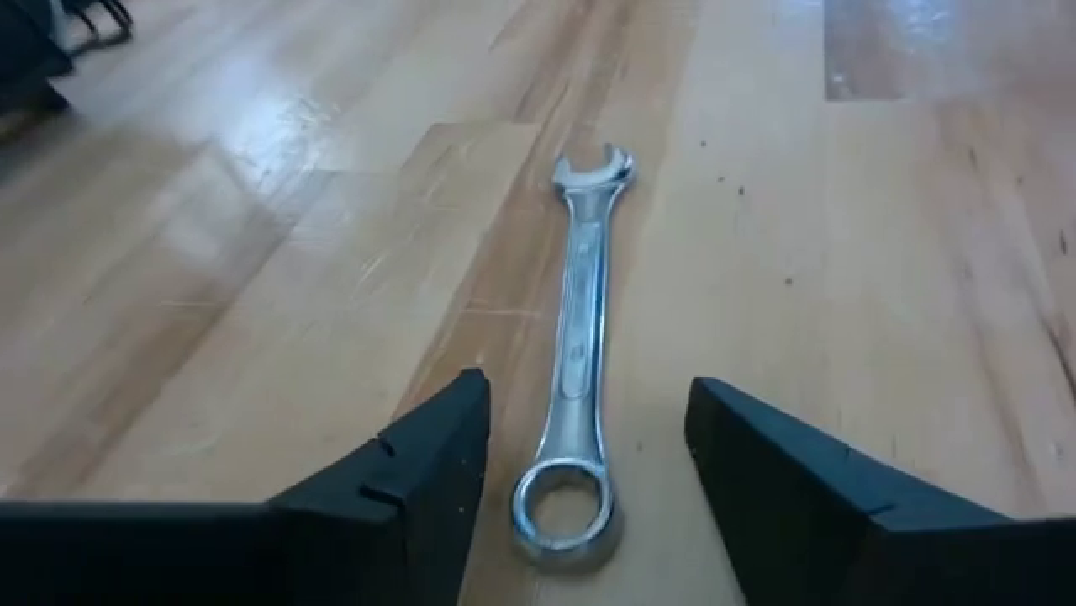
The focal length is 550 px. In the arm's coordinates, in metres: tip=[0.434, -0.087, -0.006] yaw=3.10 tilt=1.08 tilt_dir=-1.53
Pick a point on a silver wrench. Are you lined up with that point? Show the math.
Silver wrench: pixel (579, 320)
Where the gripper would land if it went straight down: (594, 407)
Gap right in the picture ≈ -0.002 m
Gap up in the picture ≈ 0.022 m
Picture right, in the arm's axes = (cos(yaw), sin(yaw)) = (cos(3.10), sin(3.10)) = (-0.999, 0.042)
Picture up, in the arm's axes = (-sin(yaw), cos(yaw)) = (-0.042, -0.999)
Move = gap right × picture right + gap up × picture up = -0.002 × (-0.999, 0.042) + 0.022 × (-0.042, -0.999) = (0.001, -0.022) m
Goal = tip + move = (0.434, -0.087) + (0.001, -0.022) = (0.435, -0.109) m
Length of the move = √(0.001² + (-0.022)²) = 0.022 m
Lined up (within 0.02 m)? 0.022 ≥ 0.02, so no
